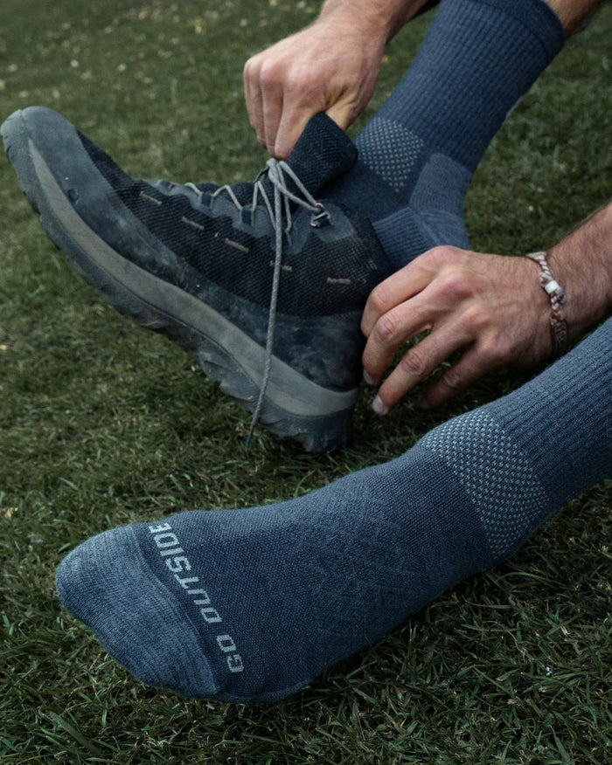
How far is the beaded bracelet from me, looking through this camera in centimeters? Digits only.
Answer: 70.2
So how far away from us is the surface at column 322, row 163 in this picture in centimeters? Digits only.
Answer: 74.6
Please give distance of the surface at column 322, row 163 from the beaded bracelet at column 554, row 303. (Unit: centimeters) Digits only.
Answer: 17.4
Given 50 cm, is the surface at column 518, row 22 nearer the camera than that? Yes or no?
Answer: no
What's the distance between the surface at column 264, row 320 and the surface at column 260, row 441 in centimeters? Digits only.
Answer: 8.7
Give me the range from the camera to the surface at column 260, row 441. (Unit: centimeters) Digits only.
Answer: 76.7
